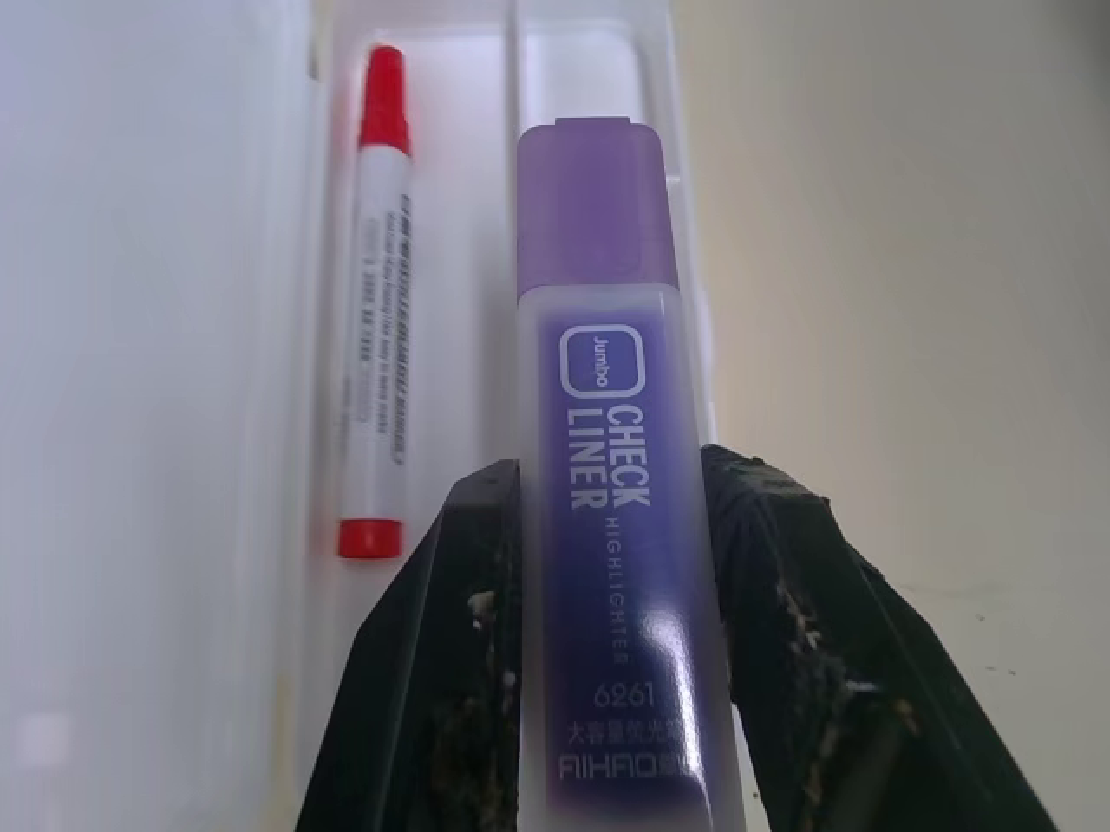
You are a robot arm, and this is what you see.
[INFO] depth to the purple marker at pixel 630,749: 7 cm
[INFO] line length the purple marker at pixel 630,749 to the red marker at pixel 375,390: 10 cm
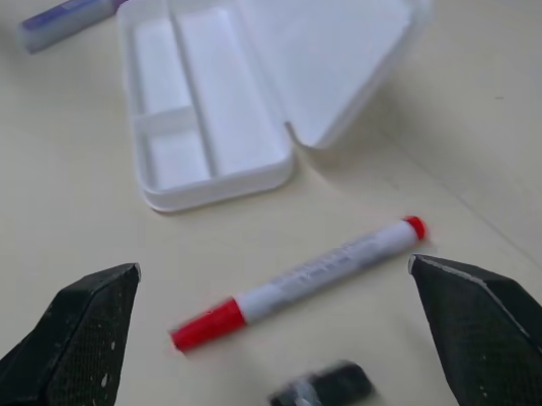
[INFO] depth to the red marker at pixel 257,303: 18 cm
[INFO] line length the red marker at pixel 257,303 to the purple marker at pixel 62,21: 28 cm
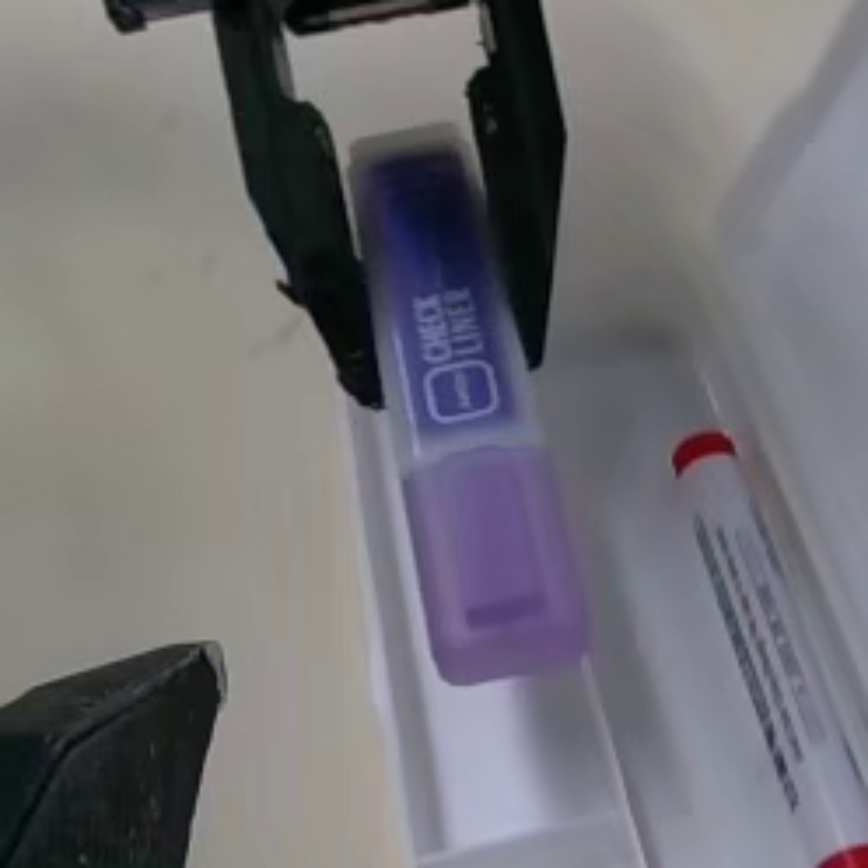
[INFO] depth to the purple marker: 22 cm
